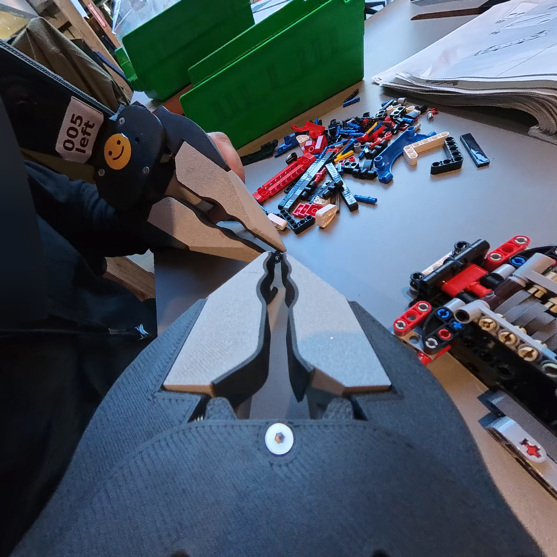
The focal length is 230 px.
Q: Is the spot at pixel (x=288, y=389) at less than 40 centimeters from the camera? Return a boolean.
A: true
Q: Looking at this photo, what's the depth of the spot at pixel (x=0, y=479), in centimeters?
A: approximately 14.5 centimeters
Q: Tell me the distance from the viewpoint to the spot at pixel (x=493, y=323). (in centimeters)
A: approximately 10.4 centimeters
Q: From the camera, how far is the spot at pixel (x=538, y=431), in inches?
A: approximately 3.9 inches
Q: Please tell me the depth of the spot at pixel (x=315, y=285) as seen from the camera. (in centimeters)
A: approximately 10.5 centimeters
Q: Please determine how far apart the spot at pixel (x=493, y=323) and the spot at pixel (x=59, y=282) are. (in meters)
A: approximately 0.355 meters
